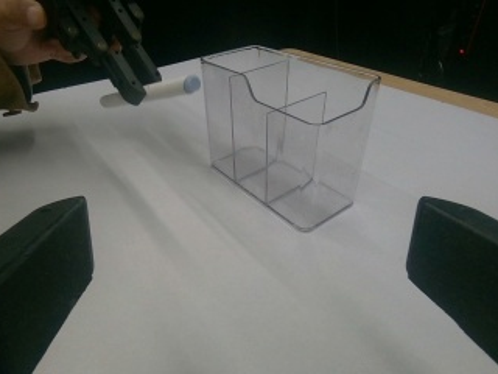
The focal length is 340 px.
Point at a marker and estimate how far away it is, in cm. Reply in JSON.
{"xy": [179, 86], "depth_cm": 26.7}
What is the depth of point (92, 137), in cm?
39.9
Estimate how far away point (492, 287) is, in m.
0.067
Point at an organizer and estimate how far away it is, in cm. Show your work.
Position in the image: (282, 91)
Endpoints: (208, 122), (361, 156)
Size in pixels = sqrt((361 - 208)**2 + (156 - 122)**2) = 157 px
Physical size ~ 12.7 cm
Distance = focal length * physical size / size in pixels = 340 * 12.7 / 157 = 27.5 cm
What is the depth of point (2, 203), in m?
0.300
